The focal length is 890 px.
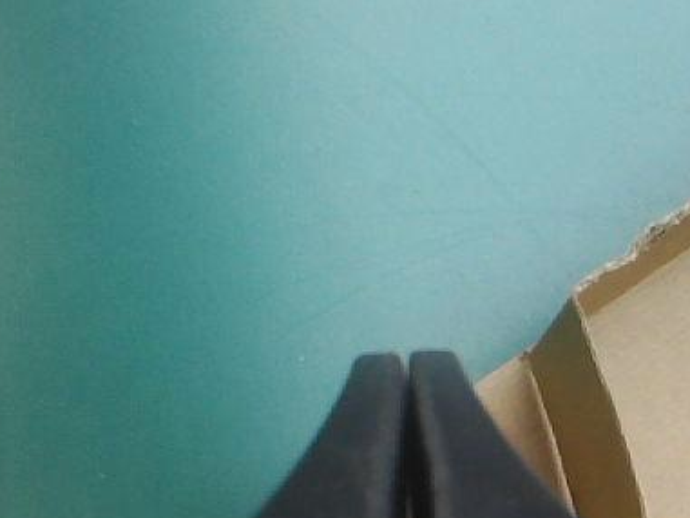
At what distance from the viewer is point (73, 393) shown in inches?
15.46

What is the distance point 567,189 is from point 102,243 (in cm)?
21.3

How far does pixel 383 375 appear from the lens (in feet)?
0.358

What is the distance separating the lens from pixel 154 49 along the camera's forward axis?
43.5cm

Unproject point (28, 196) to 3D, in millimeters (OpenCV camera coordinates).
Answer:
(-143, -29, 417)

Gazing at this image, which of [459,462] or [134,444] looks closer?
[459,462]

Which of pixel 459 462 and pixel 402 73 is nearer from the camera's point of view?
pixel 459 462

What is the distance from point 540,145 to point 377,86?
0.272 ft

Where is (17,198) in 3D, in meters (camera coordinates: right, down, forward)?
(-0.148, -0.028, 0.417)

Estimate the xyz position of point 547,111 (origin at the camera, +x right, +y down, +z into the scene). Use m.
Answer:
(0.097, -0.071, 0.419)

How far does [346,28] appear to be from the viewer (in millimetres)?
434

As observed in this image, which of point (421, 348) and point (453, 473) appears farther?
point (421, 348)

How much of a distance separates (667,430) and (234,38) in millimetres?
267

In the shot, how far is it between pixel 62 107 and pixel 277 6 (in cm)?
11.3

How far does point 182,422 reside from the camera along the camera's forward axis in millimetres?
388

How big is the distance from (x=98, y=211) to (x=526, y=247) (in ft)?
0.638

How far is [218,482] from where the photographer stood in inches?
15.03

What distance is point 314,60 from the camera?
43.0cm

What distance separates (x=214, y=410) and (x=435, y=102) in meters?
0.173

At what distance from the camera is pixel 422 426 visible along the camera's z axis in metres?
0.097

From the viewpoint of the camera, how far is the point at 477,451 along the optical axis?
0.091m
